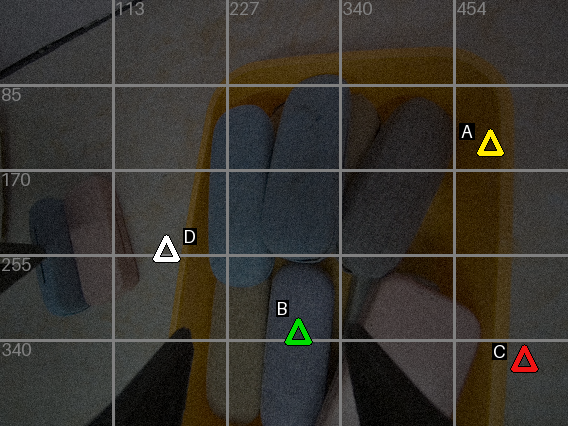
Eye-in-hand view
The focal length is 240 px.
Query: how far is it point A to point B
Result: They're about 8.3 inches apart.
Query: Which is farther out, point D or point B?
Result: Point D is the more distant one.
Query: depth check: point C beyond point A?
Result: Yes
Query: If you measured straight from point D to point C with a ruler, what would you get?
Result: That's roughly 15.3 inches.
